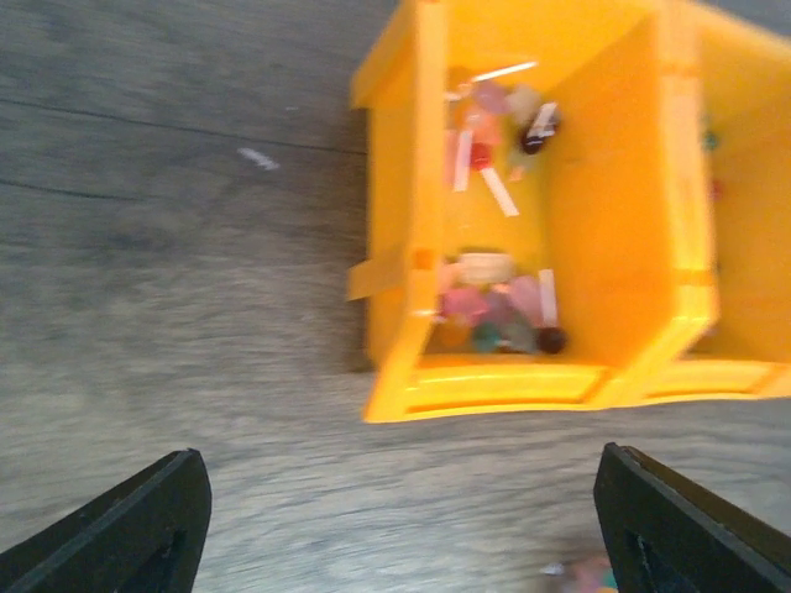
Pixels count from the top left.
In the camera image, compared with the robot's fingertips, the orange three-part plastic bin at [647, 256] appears higher.
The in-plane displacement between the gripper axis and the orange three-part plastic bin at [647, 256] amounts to 4 inches to the right and 0 inches up.
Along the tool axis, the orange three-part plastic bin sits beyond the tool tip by 5 inches.
